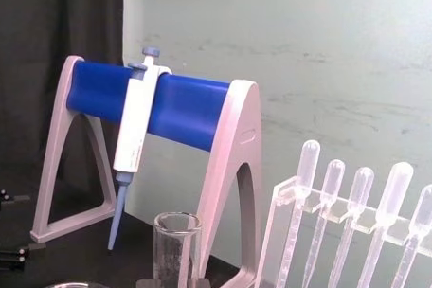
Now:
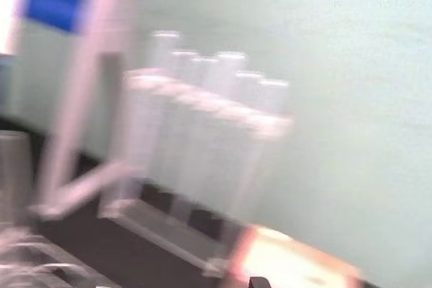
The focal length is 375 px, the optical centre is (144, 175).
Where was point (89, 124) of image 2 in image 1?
hidden
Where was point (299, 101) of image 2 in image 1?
out of view
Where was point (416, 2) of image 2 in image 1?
out of view
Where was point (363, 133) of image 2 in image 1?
out of view
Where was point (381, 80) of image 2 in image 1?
out of view
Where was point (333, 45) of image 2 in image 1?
out of view
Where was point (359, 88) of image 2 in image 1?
out of view
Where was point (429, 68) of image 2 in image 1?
out of view
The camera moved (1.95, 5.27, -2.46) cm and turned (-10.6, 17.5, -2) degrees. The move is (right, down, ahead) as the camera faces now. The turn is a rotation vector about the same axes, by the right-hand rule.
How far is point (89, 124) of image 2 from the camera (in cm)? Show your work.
Match in image 1: hidden, so can't triangulate
Estimated depth ~ 97.4 cm
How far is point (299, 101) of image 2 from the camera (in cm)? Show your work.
Match in image 1: out of view, so can't triangulate
Estimated depth ~ 70.7 cm
